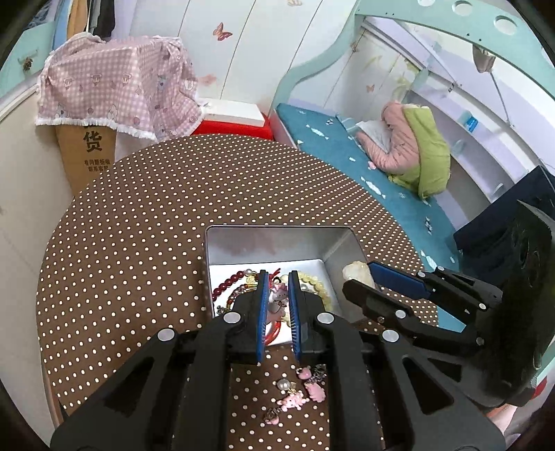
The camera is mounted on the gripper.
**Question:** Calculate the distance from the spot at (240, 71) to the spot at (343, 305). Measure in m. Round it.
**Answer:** around 1.49 meters

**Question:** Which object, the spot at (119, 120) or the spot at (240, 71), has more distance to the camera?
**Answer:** the spot at (240, 71)

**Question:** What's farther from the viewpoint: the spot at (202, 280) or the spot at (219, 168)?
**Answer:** the spot at (219, 168)

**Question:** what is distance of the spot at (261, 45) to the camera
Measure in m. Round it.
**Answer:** around 1.02 meters

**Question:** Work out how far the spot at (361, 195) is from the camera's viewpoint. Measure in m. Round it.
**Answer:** around 0.39 meters

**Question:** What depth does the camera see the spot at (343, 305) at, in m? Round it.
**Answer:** around 0.21 meters

